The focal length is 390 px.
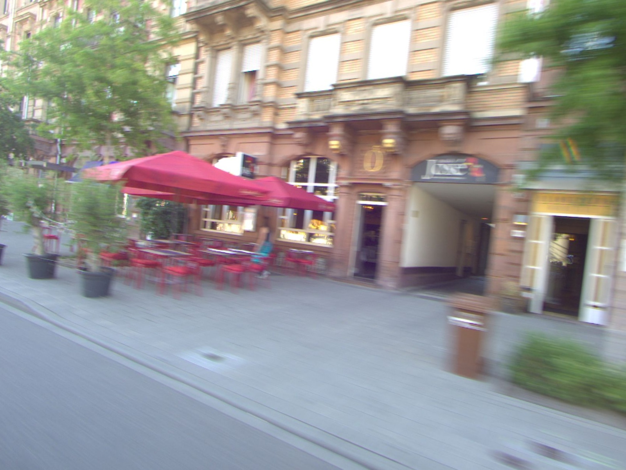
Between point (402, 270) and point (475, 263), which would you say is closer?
point (402, 270)

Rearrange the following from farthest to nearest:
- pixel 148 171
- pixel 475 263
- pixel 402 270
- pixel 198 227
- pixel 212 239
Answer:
pixel 475 263, pixel 198 227, pixel 212 239, pixel 402 270, pixel 148 171

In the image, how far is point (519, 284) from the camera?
9182 millimetres

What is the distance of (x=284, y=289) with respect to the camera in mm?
9154

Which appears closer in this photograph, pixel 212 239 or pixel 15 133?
pixel 212 239

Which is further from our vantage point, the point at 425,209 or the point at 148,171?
the point at 425,209

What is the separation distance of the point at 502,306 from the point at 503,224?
1971 millimetres

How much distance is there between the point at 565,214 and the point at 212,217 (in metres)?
11.8

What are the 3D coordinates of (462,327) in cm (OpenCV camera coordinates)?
(174, 103, 443)

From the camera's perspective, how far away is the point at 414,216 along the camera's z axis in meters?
11.9

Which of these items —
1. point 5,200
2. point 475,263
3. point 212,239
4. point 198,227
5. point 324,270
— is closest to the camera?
point 5,200

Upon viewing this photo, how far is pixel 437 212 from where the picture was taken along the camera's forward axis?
14.1 metres

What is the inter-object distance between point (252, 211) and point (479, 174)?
7.37m

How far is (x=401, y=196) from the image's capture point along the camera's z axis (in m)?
11.0

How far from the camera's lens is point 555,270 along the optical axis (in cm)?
1102

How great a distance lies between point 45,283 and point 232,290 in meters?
3.34

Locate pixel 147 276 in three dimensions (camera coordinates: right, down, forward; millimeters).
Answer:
(-3818, 923, 9064)

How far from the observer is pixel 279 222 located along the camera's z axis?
1374 cm

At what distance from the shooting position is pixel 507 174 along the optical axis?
31.2ft

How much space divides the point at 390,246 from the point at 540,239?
374 centimetres

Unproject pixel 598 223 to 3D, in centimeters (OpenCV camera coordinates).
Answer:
(661, -25, 872)

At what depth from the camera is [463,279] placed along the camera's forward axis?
1870cm

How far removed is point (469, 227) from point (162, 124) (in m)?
15.0
